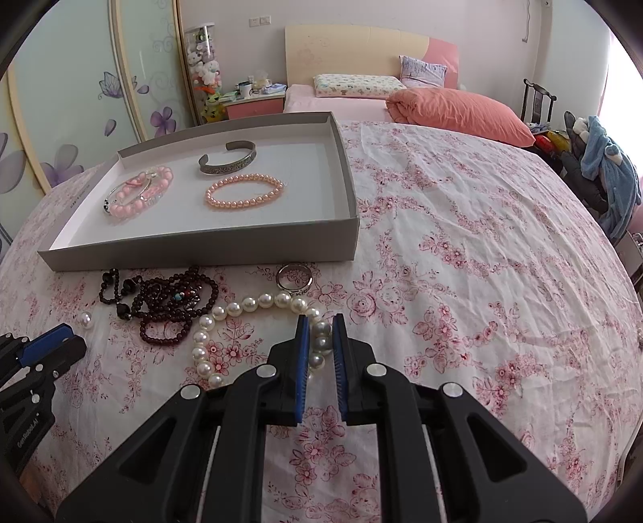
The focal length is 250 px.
Distance between the spot at pixel (x=320, y=374) and the spot at pixel (x=489, y=293) please
Answer in cm. Reply in plain English.

The distance from the spot at pixel (x=320, y=374) to the spot at pixel (x=489, y=293) is 12.0 cm.

closer to camera: the spot at pixel (x=489, y=293) or the spot at pixel (x=517, y=351)? Reply in plain English.

Comparing the spot at pixel (x=489, y=293) and the spot at pixel (x=517, y=351), the smaller distance from the camera belongs to the spot at pixel (x=517, y=351).

does the camera sit more than 5 cm from the spot at pixel (x=398, y=367)

yes

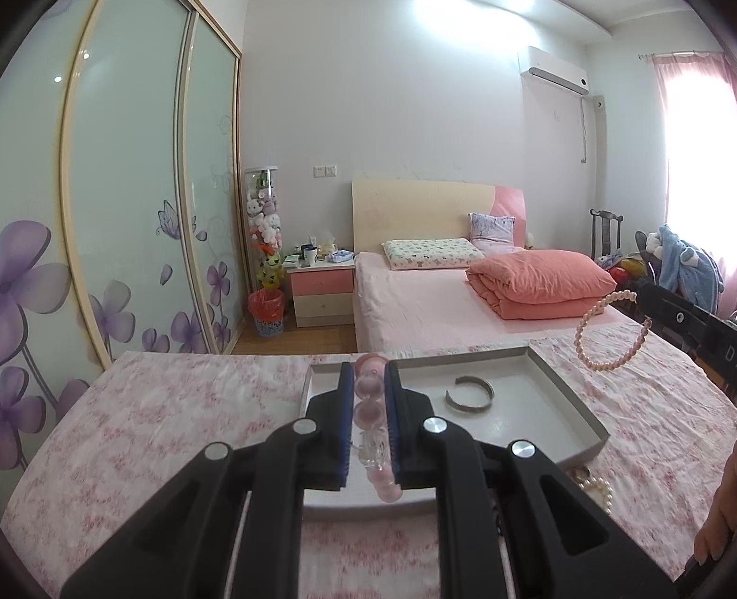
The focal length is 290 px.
Distance between the spot at pixel (x=438, y=356) and the spot at pixel (x=423, y=74) please
Answer in cm. Reply in plain English.

The distance from the spot at pixel (x=438, y=356) to the spot at pixel (x=423, y=74) is 238.3 cm.

closer to camera: the spot at pixel (x=216, y=254) or the spot at pixel (x=438, y=356)? Reply in plain English.

Comparing the spot at pixel (x=216, y=254) and the spot at pixel (x=438, y=356), the smaller distance from the camera belongs to the spot at pixel (x=438, y=356).

does the camera sit more than 300 cm from the spot at pixel (x=417, y=92)

no

